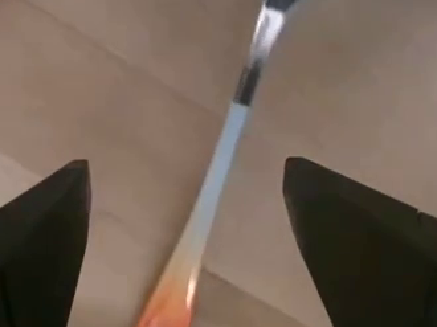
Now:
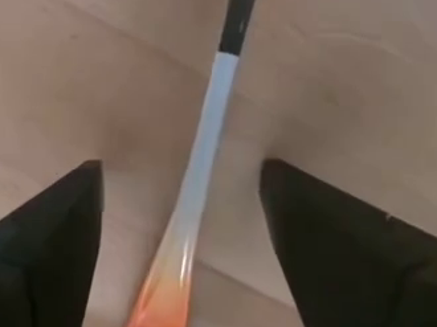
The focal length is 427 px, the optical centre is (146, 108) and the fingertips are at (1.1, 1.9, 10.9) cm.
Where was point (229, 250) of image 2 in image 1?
[229, 258]
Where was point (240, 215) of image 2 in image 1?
[241, 230]
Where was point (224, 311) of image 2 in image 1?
[224, 314]
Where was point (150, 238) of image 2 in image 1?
[163, 248]
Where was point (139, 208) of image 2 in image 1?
[156, 222]
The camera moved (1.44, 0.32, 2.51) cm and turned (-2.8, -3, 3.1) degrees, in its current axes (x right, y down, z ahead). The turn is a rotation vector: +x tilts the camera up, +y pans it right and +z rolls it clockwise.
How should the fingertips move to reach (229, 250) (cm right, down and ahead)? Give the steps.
In image 1: (229, 258)
Lens distortion: small
With the camera's turn undone = (229, 258) rotated by (2.8, 3, -3.1) degrees = (258, 231)
Parallax in x = 258 - 229 = 29 px
Pixels from centre = 258 - 146 = 112 px
Depth = (focal length * move right - pixels from centre * move ahead) / parallax = (427 * 1.44 - 112 * 2.51) / 29 = (614.88 - 281.12) / 29 = 333.76 / 29 = 11.5 cm
Right of the camera = (x - centre x) * depth / focal length = (229 - 146) * 11.5 / 427 = 2.2 cm
Down from the camera = (y - centre y) * depth / focal length = (250 - 108) * 11.5 / 427 = 3.8 cm
Offset = (right, down, depth) - fingertips = (2.2, 3.8, 11.5) - (1.1, 1.9, 10.9) = (1.1, 1.9, 0.6) cm
Between the fingers? no
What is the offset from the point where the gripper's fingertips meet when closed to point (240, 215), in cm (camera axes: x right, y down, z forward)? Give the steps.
In image 1: (241, 230)
Lens distortion: small
With the camera's turn undone = (241, 230) rotated by (2.8, 3, -3.1) degrees = (269, 203)
Parallax in x = 269 - 240 = 29 px
Pixels from centre = 269 - 146 = 123 px
Depth = (focal length * move right - pixels from centre * move ahead) / parallax = (427 * 1.44 - 123 * 2.51) / 29 = (614.88 - 308.73) / 29 = 306.15 / 29 = 10.6 cm
Right of the camera = (x - centre x) * depth / focal length = (240 - 146) * 10.6 / 427 = 2.3 cm
Down from the camera = (y - centre y) * depth / focal length = (215 - 108) * 10.6 / 427 = 2.7 cm
Offset = (right, down, depth) - fingertips = (2.3, 2.7, 10.6) - (1.1, 1.9, 10.9) = (1.2, 0.8, -0.3) cm
Between the fingers? yes
